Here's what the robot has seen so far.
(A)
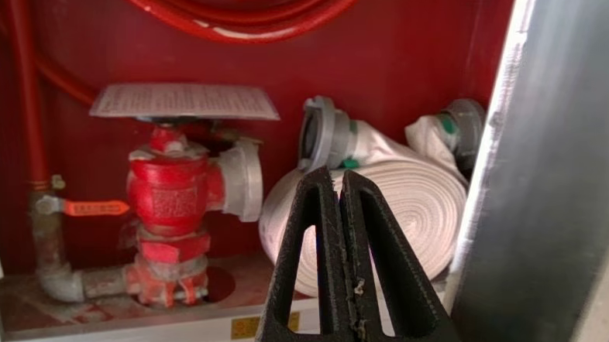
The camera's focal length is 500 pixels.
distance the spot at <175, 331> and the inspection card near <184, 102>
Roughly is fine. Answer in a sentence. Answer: A straight line from the spot at <175, 331> to the inspection card near <184, 102> would be 29 cm long.
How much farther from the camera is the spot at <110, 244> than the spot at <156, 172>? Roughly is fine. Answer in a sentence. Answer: Depth-wise, the spot at <110, 244> exceeds the spot at <156, 172> by 12 cm.
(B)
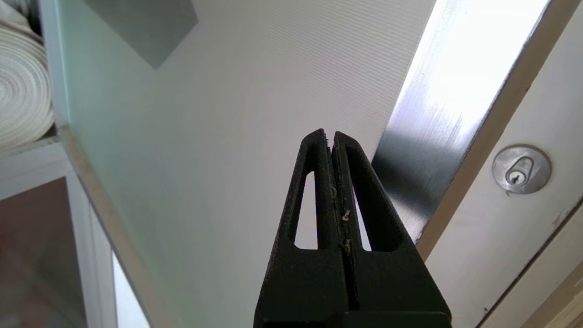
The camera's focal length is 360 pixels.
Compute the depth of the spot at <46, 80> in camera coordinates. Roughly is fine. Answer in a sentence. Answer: Seen from the camera, the spot at <46, 80> lies at a depth of 61 cm.
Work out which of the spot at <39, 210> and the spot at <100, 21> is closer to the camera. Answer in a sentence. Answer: In the depth comparison of the spot at <39, 210> and the spot at <100, 21>, the closer one is the spot at <100, 21>.
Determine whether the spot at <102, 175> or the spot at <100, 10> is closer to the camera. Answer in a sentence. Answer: Between the spot at <102, 175> and the spot at <100, 10>, the lens is nearest to the spot at <100, 10>.
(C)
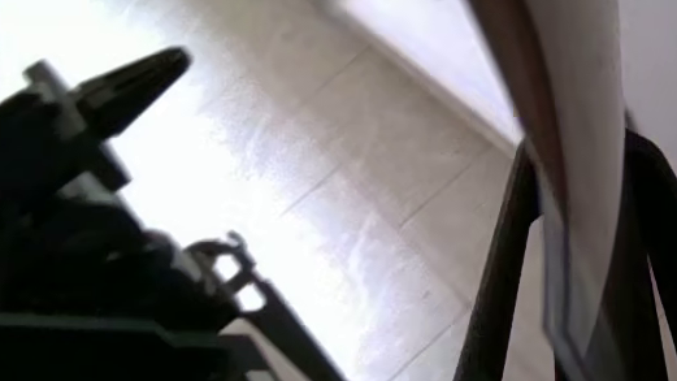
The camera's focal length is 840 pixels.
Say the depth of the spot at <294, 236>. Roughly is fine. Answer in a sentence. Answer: The distance from the camera to the spot at <294, 236> is 209 cm.
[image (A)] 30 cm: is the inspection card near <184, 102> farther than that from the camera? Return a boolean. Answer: True
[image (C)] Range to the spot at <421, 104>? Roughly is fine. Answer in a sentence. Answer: From the look of it, the spot at <421, 104> is 211 cm from the camera.
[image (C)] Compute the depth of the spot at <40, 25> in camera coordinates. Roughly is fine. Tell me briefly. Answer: The camera depth at the spot at <40, 25> is 342 cm.
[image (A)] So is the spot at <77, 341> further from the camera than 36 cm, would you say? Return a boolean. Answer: True
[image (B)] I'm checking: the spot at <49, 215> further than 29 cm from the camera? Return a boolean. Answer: True
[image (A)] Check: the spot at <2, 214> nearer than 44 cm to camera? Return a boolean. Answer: False
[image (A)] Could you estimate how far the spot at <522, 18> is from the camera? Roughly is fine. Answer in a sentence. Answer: From where the picture was taken, the spot at <522, 18> is about 61 cm away.
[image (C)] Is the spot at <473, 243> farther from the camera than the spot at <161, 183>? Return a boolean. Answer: False
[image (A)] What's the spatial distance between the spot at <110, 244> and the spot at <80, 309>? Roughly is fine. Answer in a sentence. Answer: Measured point to point, the spot at <110, 244> and the spot at <80, 309> are 11 cm apart.
